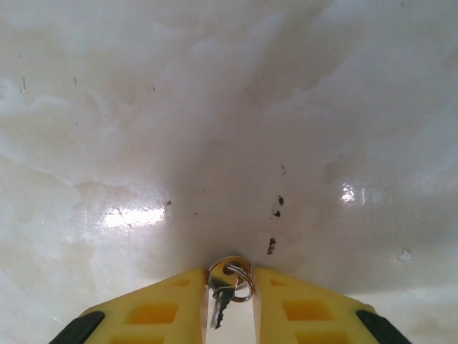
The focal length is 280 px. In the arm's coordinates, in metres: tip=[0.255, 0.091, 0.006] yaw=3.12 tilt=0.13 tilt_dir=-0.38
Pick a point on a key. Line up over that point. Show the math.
Key: at (220, 302)
Going straight down, the gripper lands at: (231, 281)
Error right in the image: about -0.003 m
Error up in the image: about -0.006 m
Image right, in the arm's axes = (cos(yaw), sin(yaw)) = (cos(3.12), sin(3.12)) = (-1.000, 0.022)
Image up, in the arm's axes = (-sin(yaw), cos(yaw)) = (-0.022, -1.000)
Move = error right * image right + error up * image up = -0.003 * (-1.000, 0.022) + (-0.006) * (-0.022, -1.000) = (0.003, 0.006) m
Target = tip + move = (0.255, 0.091) + (0.003, 0.006) = (0.258, 0.097) m
Length of the move = sqrt(0.003^2 + 0.006^2) = 0.007 m
Lined up already (within 0.02 m)? 0.007 < 0.02, so yes
